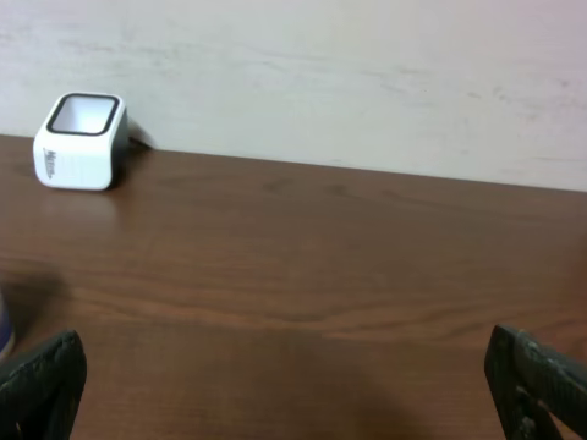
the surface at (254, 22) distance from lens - 520 millimeters.
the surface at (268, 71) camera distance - 552 millimeters.
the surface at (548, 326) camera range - 367 millimeters.
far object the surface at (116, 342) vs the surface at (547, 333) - The surface at (547, 333).
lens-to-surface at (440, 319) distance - 357 millimeters.
